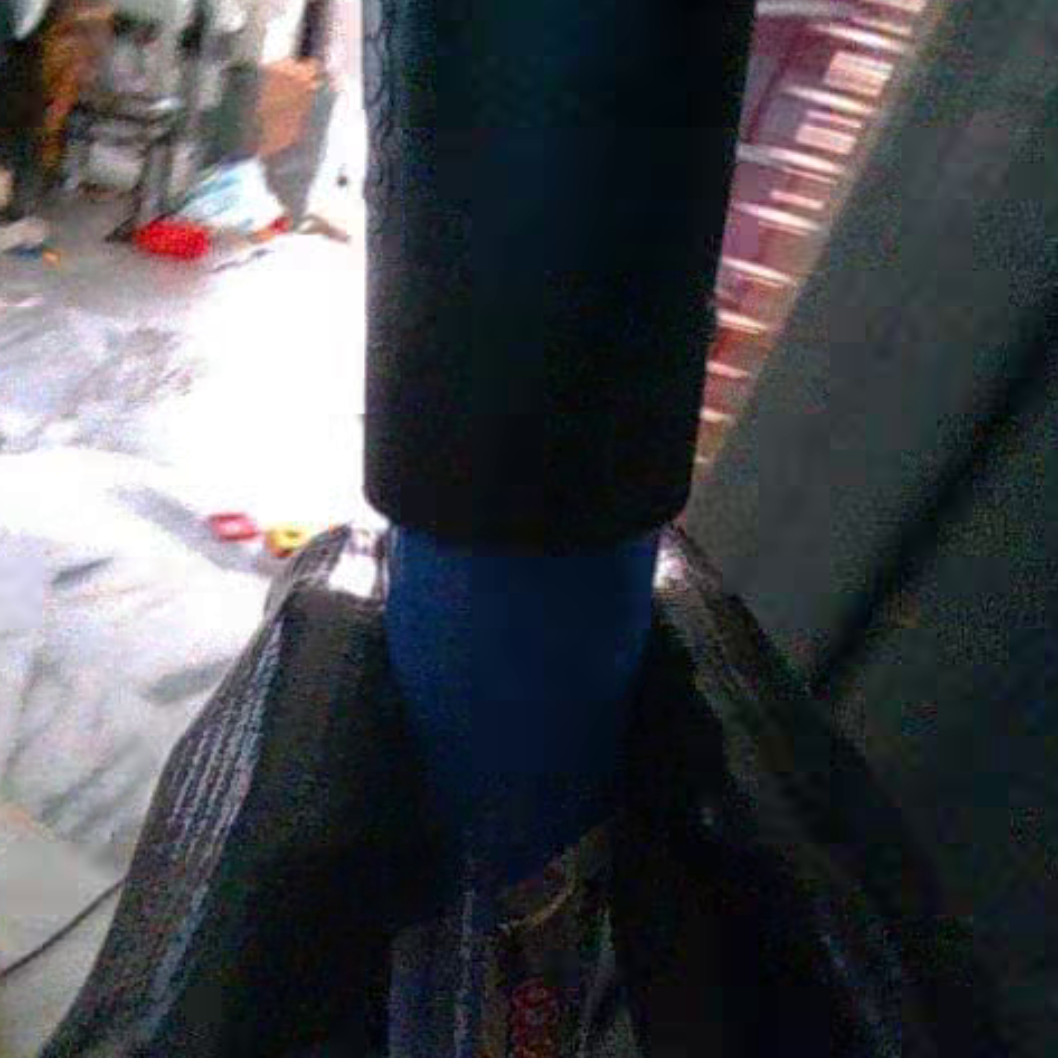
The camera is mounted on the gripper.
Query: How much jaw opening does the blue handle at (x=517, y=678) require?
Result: My estimate is 0.6 in.
